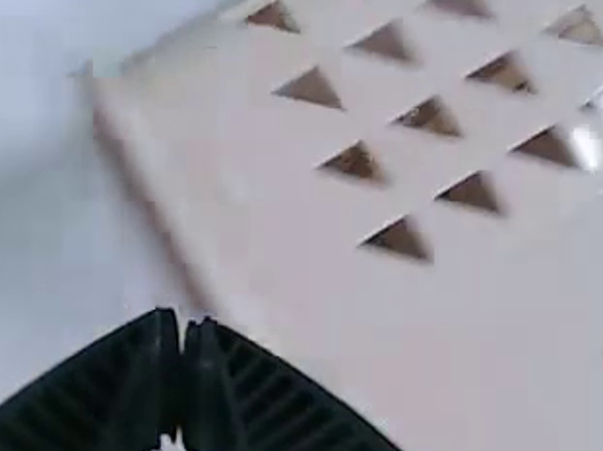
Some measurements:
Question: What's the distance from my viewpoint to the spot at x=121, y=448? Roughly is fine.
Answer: 11 centimeters

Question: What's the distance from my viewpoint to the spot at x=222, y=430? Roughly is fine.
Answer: 12 centimeters

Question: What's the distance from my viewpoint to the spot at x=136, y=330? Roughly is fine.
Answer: 13 centimeters

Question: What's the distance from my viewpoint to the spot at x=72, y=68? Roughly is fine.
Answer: 24 centimeters

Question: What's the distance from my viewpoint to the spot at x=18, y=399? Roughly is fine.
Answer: 11 centimeters

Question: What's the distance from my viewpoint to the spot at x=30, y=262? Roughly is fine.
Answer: 23 centimeters

